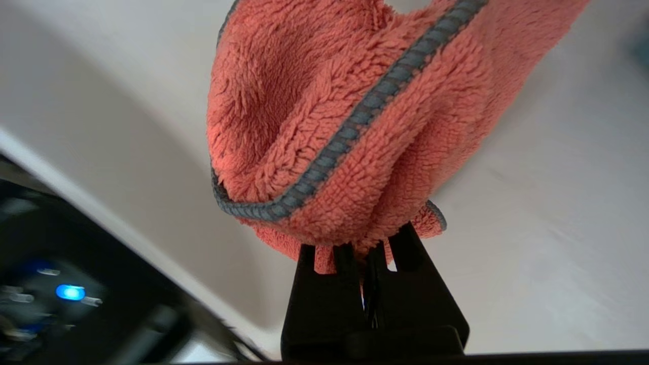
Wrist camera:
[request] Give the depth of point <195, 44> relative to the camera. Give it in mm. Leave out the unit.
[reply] 334
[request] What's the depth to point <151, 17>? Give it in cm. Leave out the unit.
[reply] 33.1
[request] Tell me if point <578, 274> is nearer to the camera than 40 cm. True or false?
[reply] True
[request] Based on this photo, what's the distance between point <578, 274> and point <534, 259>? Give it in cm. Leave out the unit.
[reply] 4.0
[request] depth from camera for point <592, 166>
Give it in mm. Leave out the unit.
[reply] 250
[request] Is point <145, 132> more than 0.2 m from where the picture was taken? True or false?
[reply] True
